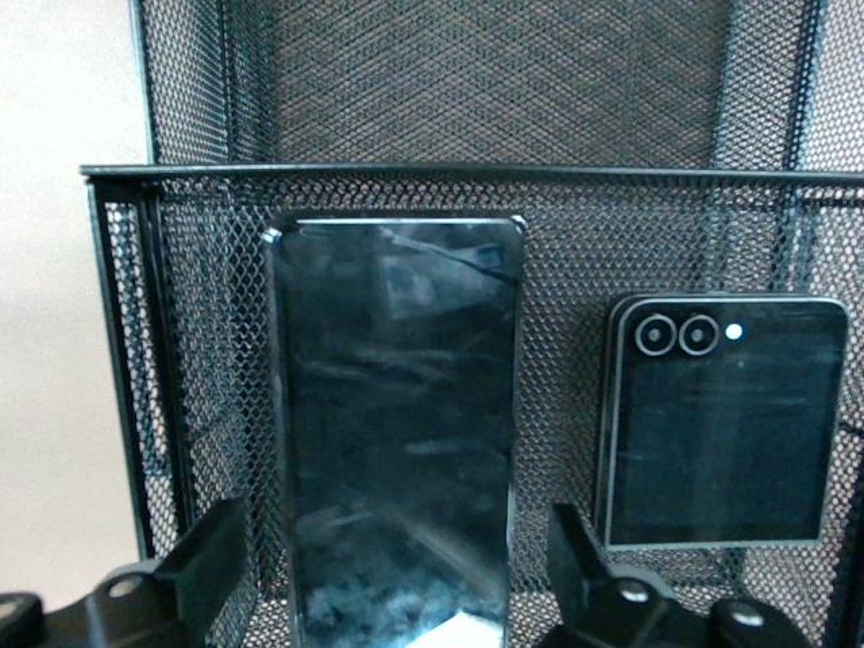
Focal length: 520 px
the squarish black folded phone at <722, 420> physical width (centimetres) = 7.4
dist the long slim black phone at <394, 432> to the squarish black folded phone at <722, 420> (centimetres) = 10.1
